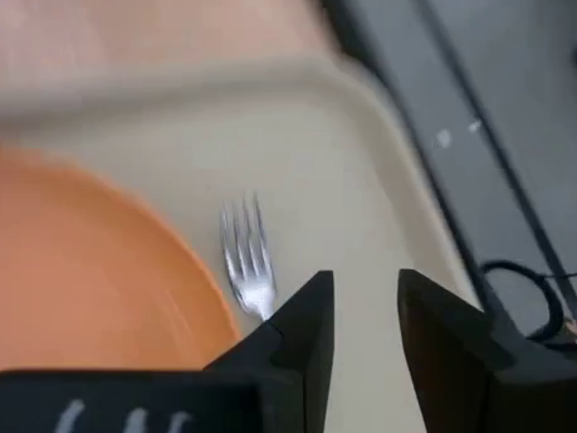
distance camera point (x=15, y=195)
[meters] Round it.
approx. 0.19 m
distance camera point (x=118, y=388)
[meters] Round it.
approx. 0.04 m
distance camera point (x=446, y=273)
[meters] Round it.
approx. 0.26 m
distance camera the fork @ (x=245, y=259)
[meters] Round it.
approx. 0.22 m
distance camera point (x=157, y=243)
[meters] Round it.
approx. 0.20 m
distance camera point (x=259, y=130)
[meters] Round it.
approx. 0.25 m
